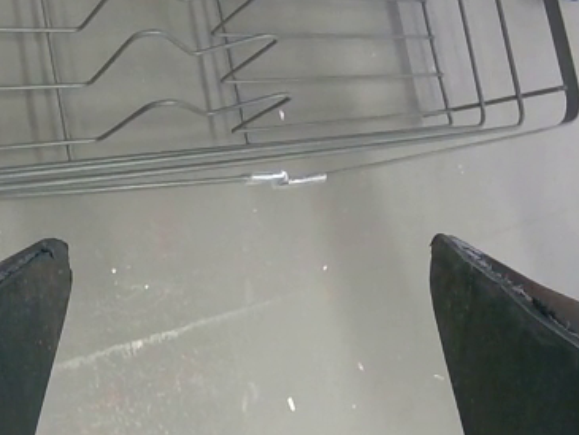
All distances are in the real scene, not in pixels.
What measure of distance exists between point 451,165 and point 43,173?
1.074ft

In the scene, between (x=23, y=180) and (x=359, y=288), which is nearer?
(x=23, y=180)

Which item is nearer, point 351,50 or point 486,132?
point 351,50

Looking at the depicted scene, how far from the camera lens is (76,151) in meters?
0.33

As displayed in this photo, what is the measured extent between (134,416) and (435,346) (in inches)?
9.45

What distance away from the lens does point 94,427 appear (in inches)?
12.63

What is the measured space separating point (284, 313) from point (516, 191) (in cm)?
27.4

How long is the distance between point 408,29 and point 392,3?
2.5cm

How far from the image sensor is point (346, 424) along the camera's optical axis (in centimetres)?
42.0

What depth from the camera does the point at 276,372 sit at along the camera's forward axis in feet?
1.29

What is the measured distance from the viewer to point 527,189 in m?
0.57

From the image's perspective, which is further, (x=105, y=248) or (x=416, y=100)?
(x=416, y=100)

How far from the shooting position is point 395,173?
475 millimetres

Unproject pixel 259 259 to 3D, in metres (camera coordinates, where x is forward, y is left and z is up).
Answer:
(0.393, 0.019, -0.026)

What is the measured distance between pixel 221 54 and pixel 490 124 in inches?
10.78

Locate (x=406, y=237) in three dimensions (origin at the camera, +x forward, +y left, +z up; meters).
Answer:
(0.474, -0.087, -0.014)

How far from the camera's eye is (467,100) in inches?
21.11

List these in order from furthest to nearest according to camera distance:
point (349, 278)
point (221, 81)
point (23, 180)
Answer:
point (349, 278) → point (221, 81) → point (23, 180)

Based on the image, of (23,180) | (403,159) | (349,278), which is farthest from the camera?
(403,159)

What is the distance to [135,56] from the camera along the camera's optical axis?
1.165ft

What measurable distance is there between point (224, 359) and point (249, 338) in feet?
0.07

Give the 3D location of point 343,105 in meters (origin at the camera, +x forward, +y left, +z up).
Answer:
(0.449, -0.039, 0.081)

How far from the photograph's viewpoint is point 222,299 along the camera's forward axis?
1.229 feet
